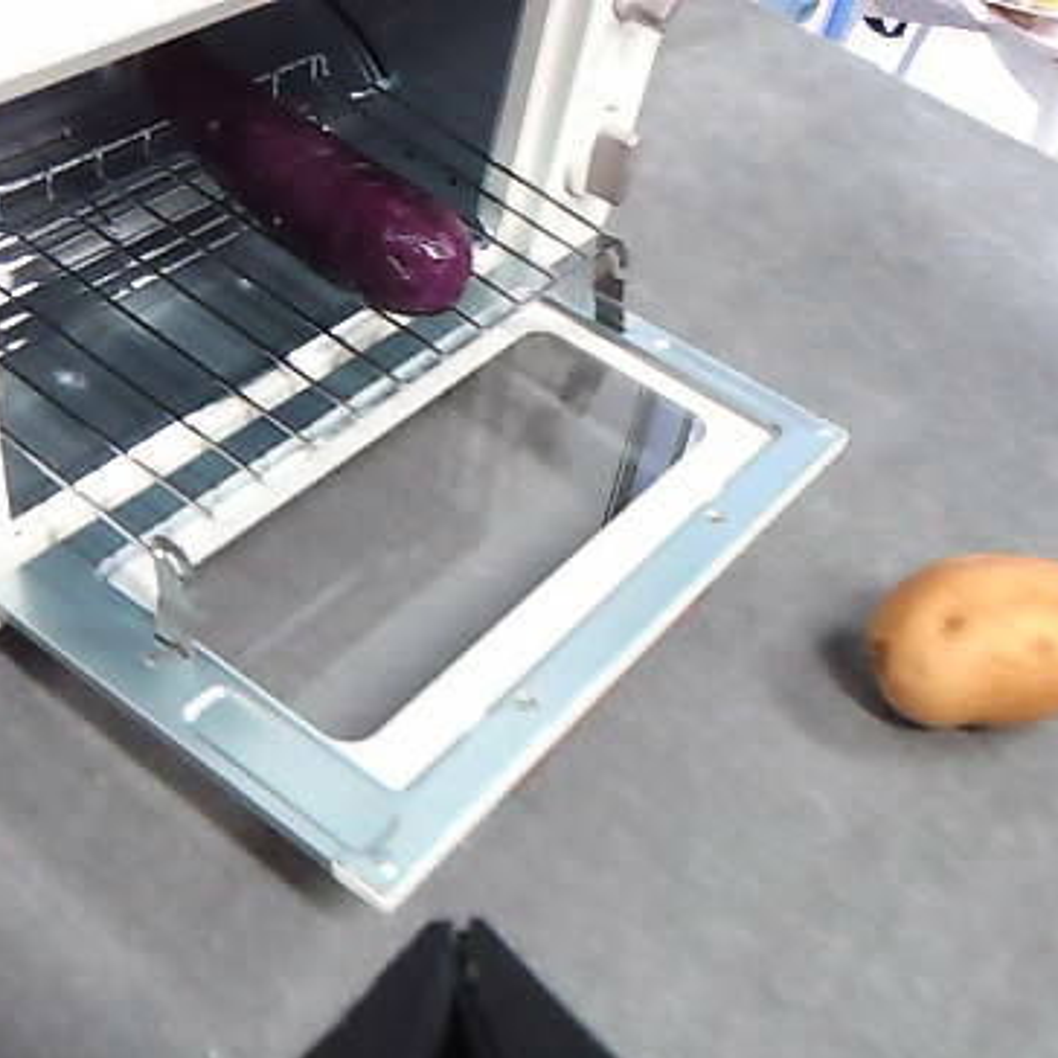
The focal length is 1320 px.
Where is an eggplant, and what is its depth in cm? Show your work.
Position in the image: (321, 190)
Edges: (269, 229), (331, 135)
Size in pixels = √((331 − 269)² + (229 − 135)²) = 113 px
Actual size ≈ 4.3 cm
Depth = focal length × actual size / size in pixels = 1320 × 4.3 / 113 = 50.2 cm
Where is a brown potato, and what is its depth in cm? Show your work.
Position in the image: (995, 640)
Edges: (998, 553), (998, 728)
Size in pixels = 728 − 553 = 175 px
Actual size ≈ 6.3 cm
Depth = focal length × actual size / size in pixels = 1320 × 6.3 / 175 = 47.5 cm
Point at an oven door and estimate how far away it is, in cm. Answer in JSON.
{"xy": [463, 553], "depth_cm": 51.3}
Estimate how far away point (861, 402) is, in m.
0.62
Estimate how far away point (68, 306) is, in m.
0.52
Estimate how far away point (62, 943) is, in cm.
38.6
